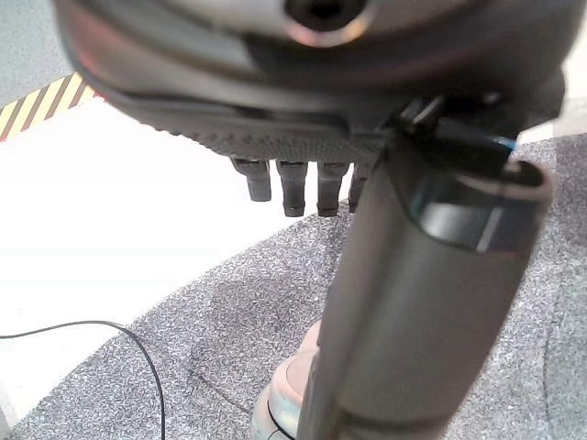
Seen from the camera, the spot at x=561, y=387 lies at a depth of 43.9cm.
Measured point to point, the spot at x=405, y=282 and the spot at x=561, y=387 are 57.0cm apart.
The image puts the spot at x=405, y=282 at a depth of 8.7cm.
